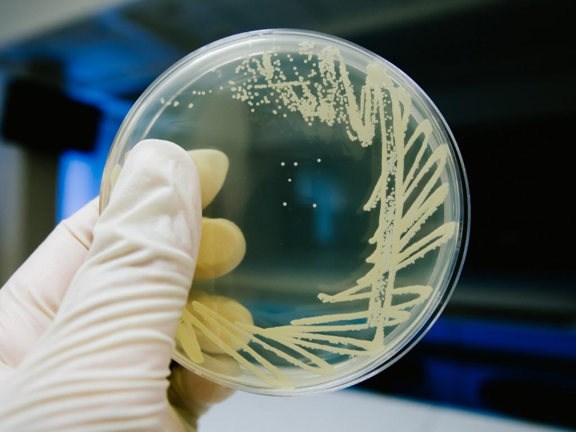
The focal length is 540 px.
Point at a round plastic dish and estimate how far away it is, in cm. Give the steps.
Location: (310, 208)
Endpoints: (270, 32), (351, 383)
Size in the image = √((351 - 270)² + (383 - 32)²) = 360 px
Real size ≈ 8.8 cm
Distance from the camera = focal length · real size / size in the image = 540 · 8.8 / 360 = 13.2 cm
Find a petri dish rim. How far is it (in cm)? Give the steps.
Location: (460, 201)
Endpoints: (221, 40), (423, 334)
Size in the image = √((423 - 221)² + (334 - 40)²) = 357 px
Real size ≈ 9.1 cm
Distance from the camera = focal length · real size / size in the image = 540 · 9.1 / 357 = 13.8 cm
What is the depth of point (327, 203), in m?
0.129
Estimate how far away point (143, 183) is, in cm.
12.5
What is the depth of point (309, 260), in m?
0.130
